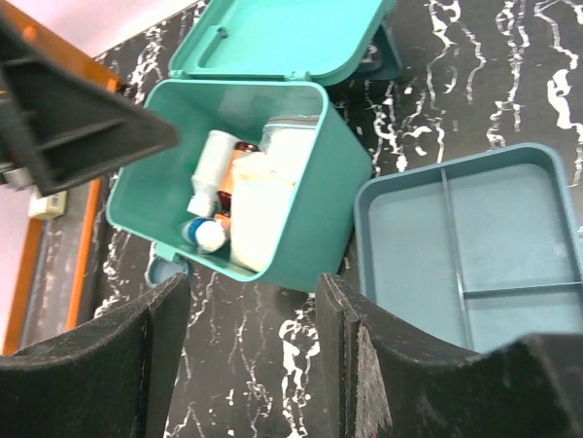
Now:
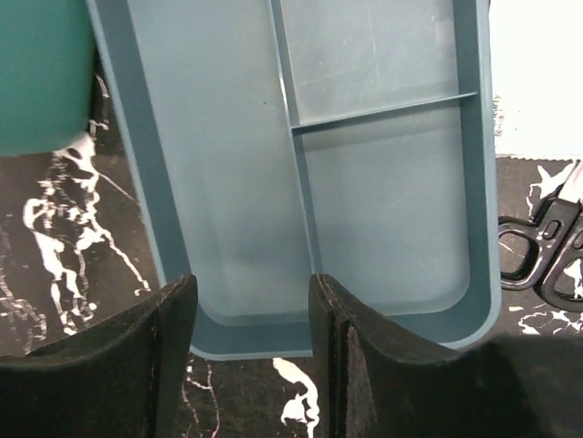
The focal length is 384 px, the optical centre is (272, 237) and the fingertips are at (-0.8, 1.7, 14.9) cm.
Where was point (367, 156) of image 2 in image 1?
[512, 316]
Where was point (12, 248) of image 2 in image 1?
[265, 349]
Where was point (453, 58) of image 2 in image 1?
[567, 264]
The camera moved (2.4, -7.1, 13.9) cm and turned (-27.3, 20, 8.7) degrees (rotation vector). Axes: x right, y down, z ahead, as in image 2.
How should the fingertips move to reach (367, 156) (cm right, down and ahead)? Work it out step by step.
Match in image 1: (512, 316)
Lens distortion: small
Corrected for the turn = (512, 316) rotated by (27.3, -20, -8.7) degrees = (352, 106)
Disparity in y = 106 - 156 = -50 px
Pixels from centre = 106 - 237 = -131 px
Depth = (focal length · move down - pixels from centre · move ahead) / disparity = (384 · (-7.1) - (-131) · 13.9) / (-50) = (-2726.4 - (-1820.9)) / (-50) = -905.5 / (-50) = 18.1 cm
Right of the camera = (x - centre x) · depth / focal length = (367 - 272) · 18.1 / 384 = 4.5 cm
Down from the camera = (y - centre y) · depth / focal length = (156 - 237) · 18.1 / 384 = -3.8 cm
Offset = (right, down, depth) - fingertips = (4.5, -3.8, 18.1) - (-0.8, 1.7, 14.9) = (5.3, -5.5, 3.2) cm
Would closing now pinch that exact spot? no
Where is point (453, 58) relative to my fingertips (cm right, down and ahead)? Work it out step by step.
Match in image 1: (567, 264)
Lens distortion: too large to triangulate
Depth by eye ≈ 16.3 cm
Right of the camera ≈ 7.8 cm
Down from the camera ≈ -7.7 cm
Offset = (right, down, depth) - fingertips = (7.8, -7.7, 16.3) - (-0.8, 1.7, 14.9) = (8.6, -9.4, 1.4) cm
Would closing now pinch that exact spot? no
